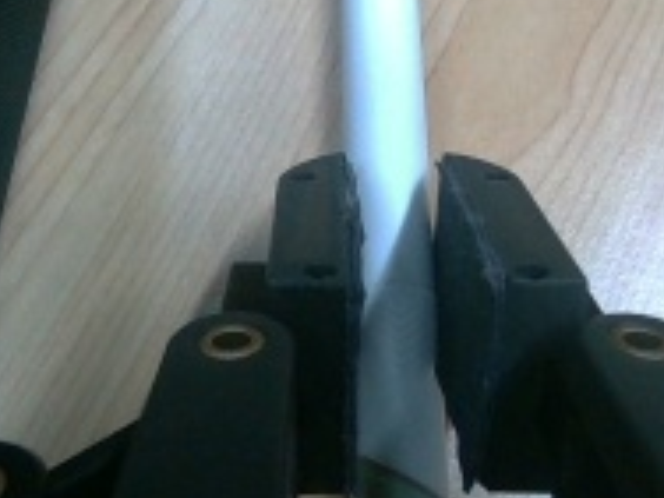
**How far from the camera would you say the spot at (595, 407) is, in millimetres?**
67

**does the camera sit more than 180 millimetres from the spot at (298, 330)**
No.

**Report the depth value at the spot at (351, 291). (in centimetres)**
8.1

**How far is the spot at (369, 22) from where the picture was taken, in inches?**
4.3

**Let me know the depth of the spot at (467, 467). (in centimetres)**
8.7

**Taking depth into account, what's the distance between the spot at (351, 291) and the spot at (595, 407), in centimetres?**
2.6

